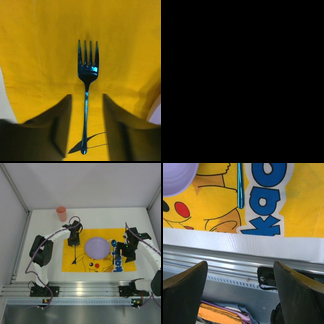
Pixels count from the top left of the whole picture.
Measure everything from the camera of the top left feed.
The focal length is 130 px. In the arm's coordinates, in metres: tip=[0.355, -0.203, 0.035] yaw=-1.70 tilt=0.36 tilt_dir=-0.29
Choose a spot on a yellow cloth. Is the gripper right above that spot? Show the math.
Yellow cloth: pixel (127, 40)
Spot straight below the gripper: (86, 90)
Gap right in the image: about 0.043 m
Gap up in the image: about 0.060 m
Image right, in the arm's axes = (cos(yaw), sin(yaw)) = (cos(-1.70), sin(-1.70)) = (-0.129, -0.992)
Image up, in the arm's axes = (-sin(yaw), cos(yaw)) = (0.992, -0.129)
Move = gap right * image right + gap up * image up = 0.043 * (-0.129, -0.992) + 0.060 * (0.992, -0.129) = (0.054, -0.050) m
New position = tip + move = (0.355, -0.203) + (0.054, -0.050) = (0.409, -0.253) m
Length of the move = sqrt(0.054^2 + (-0.050)^2) = 0.074 m
Lined up (within 0.02 m)? 0.074 >= 0.02, so no
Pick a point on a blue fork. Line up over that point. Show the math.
Blue fork: pixel (87, 68)
Spot straight below the gripper: (86, 90)
Gap right in the image: about 0.001 m
Gap up in the image: about 0.029 m
Image right, in the arm's axes = (cos(yaw), sin(yaw)) = (cos(-1.70), sin(-1.70)) = (-0.129, -0.992)
Image up, in the arm's axes = (-sin(yaw), cos(yaw)) = (0.992, -0.129)
Move = gap right * image right + gap up * image up = 0.001 * (-0.129, -0.992) + 0.029 * (0.992, -0.129) = (0.029, -0.005) m
New position = tip + move = (0.355, -0.203) + (0.029, -0.005) = (0.384, -0.208) m
Length of the move = sqrt(0.029^2 + (-0.005)^2) = 0.029 m
Lined up to begin with (within 0.02 m)? 0.029 >= 0.02, so no
